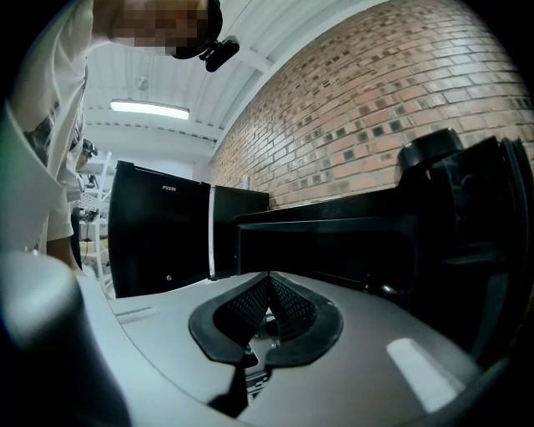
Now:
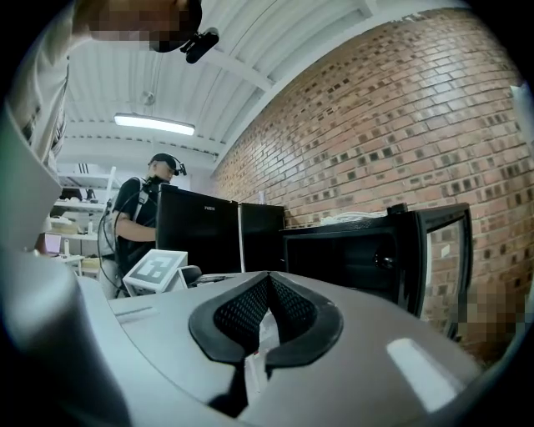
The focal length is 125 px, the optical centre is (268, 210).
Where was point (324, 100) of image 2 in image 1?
[321, 73]
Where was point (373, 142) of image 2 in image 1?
[377, 114]
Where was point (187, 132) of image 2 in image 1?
[182, 116]
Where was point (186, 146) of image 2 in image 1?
[185, 132]
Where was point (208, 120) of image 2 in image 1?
[205, 105]
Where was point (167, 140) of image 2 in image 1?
[164, 126]
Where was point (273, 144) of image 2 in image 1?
[265, 125]
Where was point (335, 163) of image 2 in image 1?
[329, 141]
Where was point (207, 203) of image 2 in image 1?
[166, 183]
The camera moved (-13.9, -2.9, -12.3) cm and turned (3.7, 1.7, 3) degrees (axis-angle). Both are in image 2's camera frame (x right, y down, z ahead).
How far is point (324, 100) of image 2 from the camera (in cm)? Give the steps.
Same point in image 1: (321, 73)
Lens distortion: too large to triangulate
Depth by eye ≈ 69.3 cm
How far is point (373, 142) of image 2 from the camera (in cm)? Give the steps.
Same point in image 1: (377, 114)
Lens distortion: too large to triangulate
Depth by eye ≈ 49.1 cm
